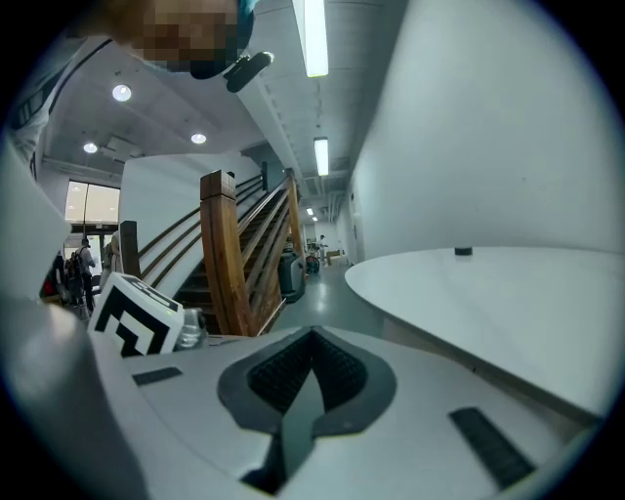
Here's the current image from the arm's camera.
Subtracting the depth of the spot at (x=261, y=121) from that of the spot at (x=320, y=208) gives 371 centimetres.
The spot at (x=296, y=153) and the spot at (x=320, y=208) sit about 267 centimetres from each other.
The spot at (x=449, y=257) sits 32 centimetres from the camera.
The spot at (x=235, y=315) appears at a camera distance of 72 centimetres.
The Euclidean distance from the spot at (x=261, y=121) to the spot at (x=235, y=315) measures 208 centimetres.
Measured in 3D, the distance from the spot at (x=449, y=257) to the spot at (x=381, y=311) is 35 centimetres.
